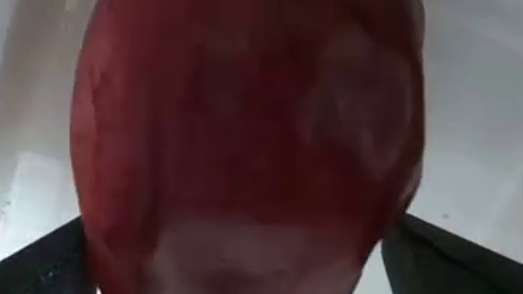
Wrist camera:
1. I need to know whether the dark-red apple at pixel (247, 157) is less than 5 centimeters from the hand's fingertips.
yes
